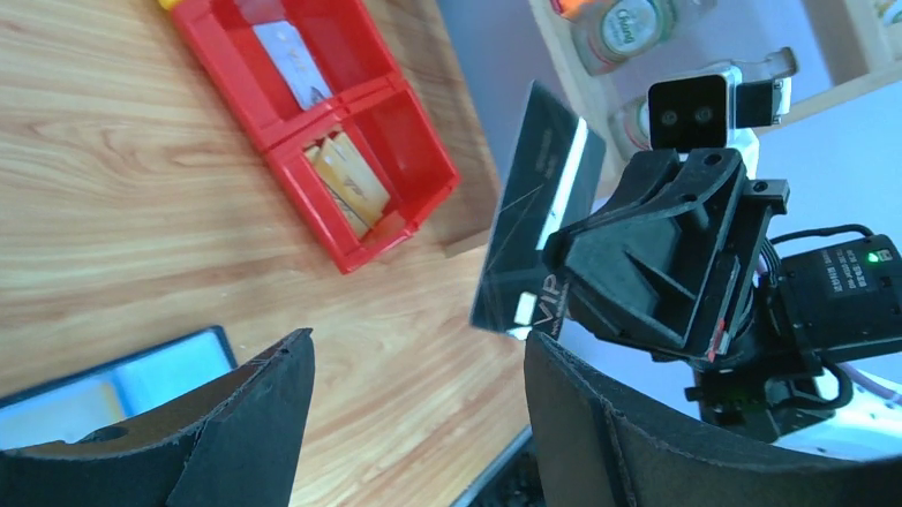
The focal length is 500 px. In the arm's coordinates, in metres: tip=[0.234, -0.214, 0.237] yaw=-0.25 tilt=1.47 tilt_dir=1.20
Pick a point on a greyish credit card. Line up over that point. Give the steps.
Greyish credit card: at (561, 150)
Spot straight below the gripper: (113, 443)
Offset right in the picture ≈ 0.028 m
Offset up in the picture ≈ 0.070 m
Picture right, in the arm's axes = (cos(yaw), sin(yaw)) = (cos(-0.25), sin(-0.25)) = (0.969, -0.247)
Picture up, in the arm's axes = (-sin(yaw), cos(yaw)) = (0.247, 0.969)
Move = offset right · picture right + offset up · picture up = 0.028 · (0.969, -0.247) + 0.070 · (0.247, 0.969) = (0.044, 0.061) m
Goal = tip + move = (0.234, -0.214) + (0.044, 0.061) = (0.278, -0.153) m
Length of the move = √(0.044² + 0.061²) = 0.075 m
Lined up before moving (within 0.02 m)? 0.075 ≥ 0.02, so no
